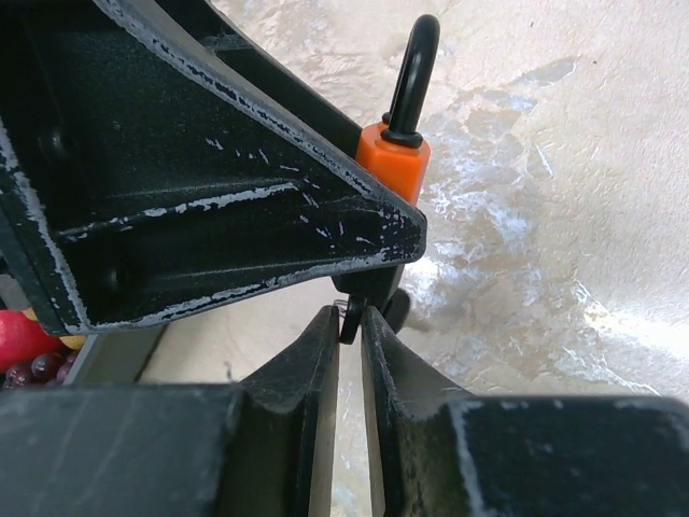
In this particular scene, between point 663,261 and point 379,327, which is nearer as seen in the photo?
point 379,327

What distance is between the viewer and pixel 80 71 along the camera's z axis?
77 millimetres

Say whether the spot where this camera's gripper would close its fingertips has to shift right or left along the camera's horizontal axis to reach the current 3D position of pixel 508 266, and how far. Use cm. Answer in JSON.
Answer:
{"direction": "right", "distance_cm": 8.1}

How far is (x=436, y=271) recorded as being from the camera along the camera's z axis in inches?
9.25

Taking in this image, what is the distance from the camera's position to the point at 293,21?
35.7 centimetres

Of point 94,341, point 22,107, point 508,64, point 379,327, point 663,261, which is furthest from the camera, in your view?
point 94,341

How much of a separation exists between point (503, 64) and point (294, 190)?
0.683 feet

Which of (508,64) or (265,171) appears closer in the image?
(265,171)

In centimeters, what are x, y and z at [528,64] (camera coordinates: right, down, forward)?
(9.9, -11.4, 23.8)

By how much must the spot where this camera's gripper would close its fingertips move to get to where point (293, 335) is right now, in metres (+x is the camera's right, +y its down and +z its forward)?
(-0.037, 0.028, 0.124)

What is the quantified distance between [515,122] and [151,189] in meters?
0.206

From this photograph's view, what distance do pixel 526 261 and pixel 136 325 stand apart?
18.1cm

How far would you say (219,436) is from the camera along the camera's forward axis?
0.111 ft

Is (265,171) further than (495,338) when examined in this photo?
No

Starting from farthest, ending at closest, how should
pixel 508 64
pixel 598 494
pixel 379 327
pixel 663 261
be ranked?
pixel 508 64 > pixel 663 261 > pixel 379 327 > pixel 598 494

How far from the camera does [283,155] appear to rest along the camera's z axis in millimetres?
91

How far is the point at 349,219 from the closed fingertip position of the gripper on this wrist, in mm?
56

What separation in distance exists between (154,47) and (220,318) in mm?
260

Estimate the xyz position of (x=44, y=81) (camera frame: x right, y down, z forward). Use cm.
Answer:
(-5.6, -3.3, 7.6)

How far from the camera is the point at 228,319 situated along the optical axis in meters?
0.306

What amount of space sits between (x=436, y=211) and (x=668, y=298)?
0.385 feet

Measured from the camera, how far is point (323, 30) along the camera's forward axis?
1.097 ft

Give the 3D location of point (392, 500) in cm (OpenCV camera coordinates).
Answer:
(0.6, 3.7, 6.5)

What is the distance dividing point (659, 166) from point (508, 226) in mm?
71

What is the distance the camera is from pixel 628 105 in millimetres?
206

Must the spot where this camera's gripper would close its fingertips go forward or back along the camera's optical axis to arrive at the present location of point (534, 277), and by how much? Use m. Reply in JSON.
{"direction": "forward", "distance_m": 0.059}

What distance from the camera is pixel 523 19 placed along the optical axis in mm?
247
